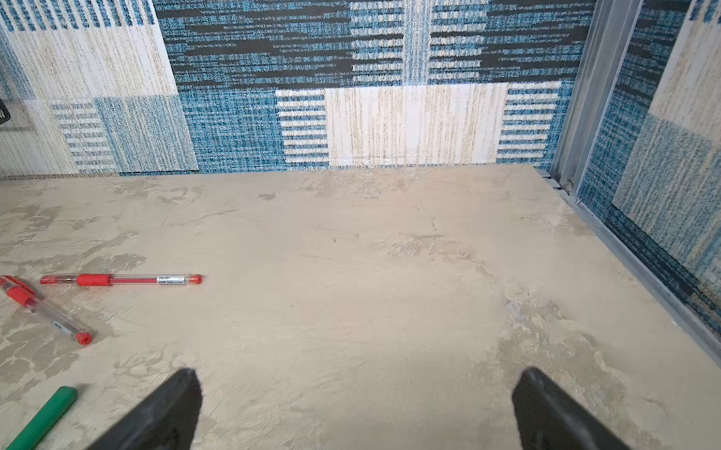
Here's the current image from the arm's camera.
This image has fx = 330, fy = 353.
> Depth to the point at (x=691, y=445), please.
The point at (x=691, y=445) sits 7.9 in from the camera.
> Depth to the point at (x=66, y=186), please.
The point at (x=66, y=186) sits 18.8 in from the camera.
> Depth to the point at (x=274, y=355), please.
The point at (x=274, y=355) sits 9.9 in from the camera.
